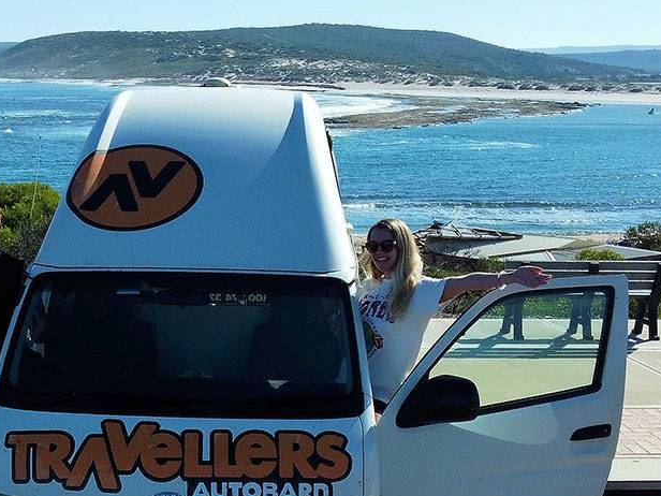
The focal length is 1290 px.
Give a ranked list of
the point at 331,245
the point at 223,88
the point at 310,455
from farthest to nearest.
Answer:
the point at 223,88 → the point at 331,245 → the point at 310,455

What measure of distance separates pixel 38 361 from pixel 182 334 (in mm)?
597

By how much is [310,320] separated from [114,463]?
3.51ft

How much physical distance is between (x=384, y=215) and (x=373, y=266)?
137ft

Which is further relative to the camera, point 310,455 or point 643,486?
point 643,486

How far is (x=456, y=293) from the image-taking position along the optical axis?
22.2 feet

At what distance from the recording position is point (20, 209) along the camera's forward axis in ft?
63.1

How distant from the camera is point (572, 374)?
17.8ft

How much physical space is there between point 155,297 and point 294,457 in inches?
39.4

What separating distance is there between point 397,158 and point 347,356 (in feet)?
248

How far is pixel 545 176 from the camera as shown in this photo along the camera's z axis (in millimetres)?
73312

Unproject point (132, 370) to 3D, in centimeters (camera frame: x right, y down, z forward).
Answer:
(-76, 47, 487)

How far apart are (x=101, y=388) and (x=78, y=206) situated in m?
0.95

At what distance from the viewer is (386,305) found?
6.38 m

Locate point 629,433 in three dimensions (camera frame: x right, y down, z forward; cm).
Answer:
(203, 128, 928)

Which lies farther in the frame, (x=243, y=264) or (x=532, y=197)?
(x=532, y=197)

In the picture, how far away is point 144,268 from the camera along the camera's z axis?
513 centimetres

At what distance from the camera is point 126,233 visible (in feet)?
17.1

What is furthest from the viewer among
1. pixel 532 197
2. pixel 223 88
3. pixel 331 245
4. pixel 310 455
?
pixel 532 197

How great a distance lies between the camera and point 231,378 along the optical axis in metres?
4.91

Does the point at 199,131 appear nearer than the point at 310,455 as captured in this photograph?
No

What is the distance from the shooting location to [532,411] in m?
5.24

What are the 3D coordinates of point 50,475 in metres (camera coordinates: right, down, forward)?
(-0.96, 0.79, 4.37)
